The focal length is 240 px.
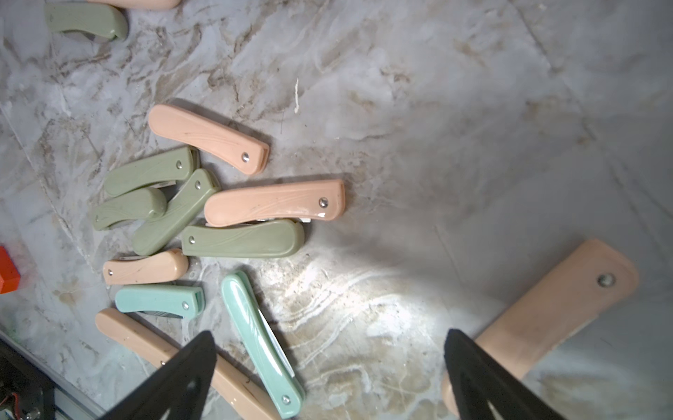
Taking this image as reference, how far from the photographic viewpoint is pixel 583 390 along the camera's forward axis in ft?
0.352

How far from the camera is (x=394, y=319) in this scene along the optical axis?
133 millimetres

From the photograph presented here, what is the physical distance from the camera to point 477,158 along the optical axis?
112 millimetres

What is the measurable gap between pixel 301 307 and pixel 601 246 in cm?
14.8

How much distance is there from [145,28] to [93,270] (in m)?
0.213

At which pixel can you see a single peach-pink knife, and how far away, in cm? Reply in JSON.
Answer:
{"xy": [553, 309], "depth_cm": 10.1}

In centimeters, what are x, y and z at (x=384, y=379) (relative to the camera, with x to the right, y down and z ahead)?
(3.1, 9.3, 13.8)

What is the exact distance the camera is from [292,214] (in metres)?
0.139

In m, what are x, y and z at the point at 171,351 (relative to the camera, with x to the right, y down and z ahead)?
(-0.131, 0.109, 0.193)

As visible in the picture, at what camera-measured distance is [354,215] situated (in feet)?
0.446

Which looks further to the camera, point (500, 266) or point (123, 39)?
point (123, 39)

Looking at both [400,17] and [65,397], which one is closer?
[400,17]

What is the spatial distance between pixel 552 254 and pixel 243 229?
0.163m

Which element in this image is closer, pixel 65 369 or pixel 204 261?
pixel 204 261

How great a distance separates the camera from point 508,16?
104 millimetres

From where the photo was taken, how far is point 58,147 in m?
0.233

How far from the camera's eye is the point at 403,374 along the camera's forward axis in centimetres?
13.4

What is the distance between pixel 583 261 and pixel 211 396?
253mm
